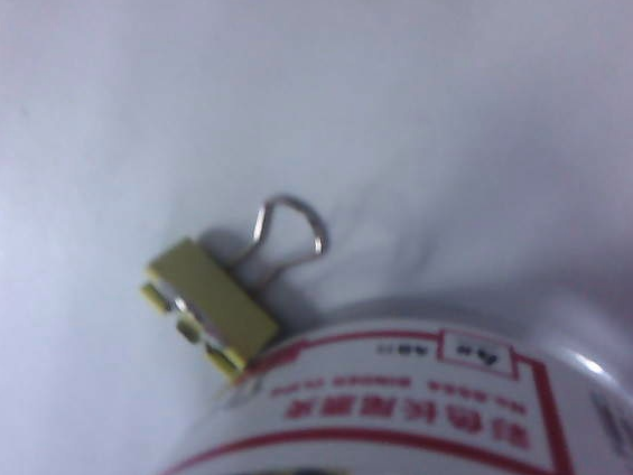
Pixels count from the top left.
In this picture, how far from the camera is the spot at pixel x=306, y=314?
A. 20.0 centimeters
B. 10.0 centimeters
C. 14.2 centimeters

B.

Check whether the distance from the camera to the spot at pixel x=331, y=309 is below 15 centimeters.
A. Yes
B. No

A.

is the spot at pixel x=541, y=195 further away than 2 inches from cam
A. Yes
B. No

A.

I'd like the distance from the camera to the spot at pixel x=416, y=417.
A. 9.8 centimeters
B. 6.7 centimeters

B.

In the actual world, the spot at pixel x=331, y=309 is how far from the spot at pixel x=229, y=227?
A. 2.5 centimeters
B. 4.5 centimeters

A.

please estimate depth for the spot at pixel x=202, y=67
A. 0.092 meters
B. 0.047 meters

A.

